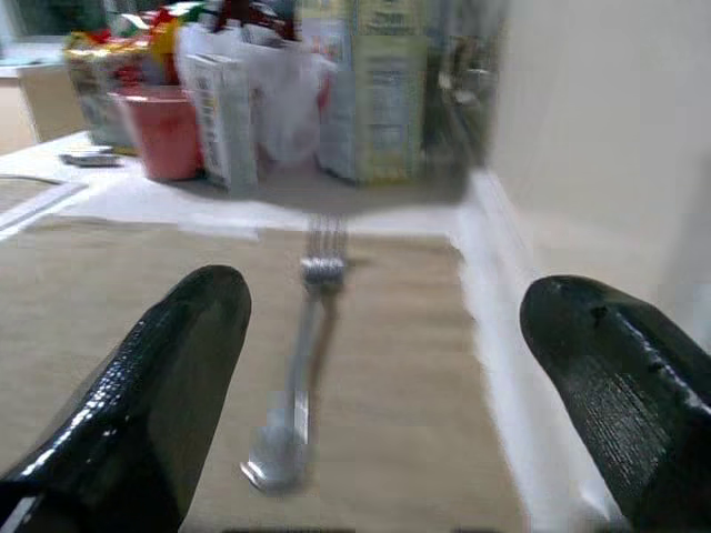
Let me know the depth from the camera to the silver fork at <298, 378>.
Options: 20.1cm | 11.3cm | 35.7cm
20.1cm
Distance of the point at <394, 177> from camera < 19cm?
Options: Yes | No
No
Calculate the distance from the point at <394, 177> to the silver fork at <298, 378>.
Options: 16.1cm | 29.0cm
29.0cm
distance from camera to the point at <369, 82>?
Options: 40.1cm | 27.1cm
40.1cm
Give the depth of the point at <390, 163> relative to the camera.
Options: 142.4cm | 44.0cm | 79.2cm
44.0cm
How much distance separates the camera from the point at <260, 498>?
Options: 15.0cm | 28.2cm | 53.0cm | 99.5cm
15.0cm
